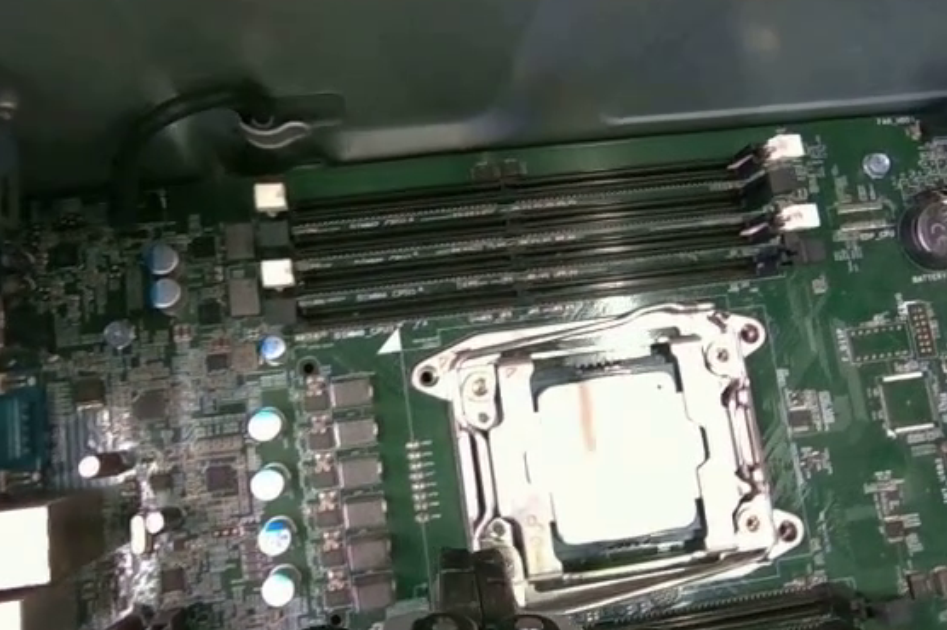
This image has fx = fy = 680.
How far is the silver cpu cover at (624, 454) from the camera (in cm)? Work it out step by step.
Real span ≈ 8.3 cm
Opposite edges: (463, 485), (756, 429)
Span in the image = √((756 − 463)² + (485 − 429)²) = 298 px
Distance = focal length × real span ÷ span in the image = 680 × 8.3 ÷ 298 = 18.9 cm
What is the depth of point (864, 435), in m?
0.194
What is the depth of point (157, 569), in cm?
17.4
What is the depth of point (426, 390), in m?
0.184
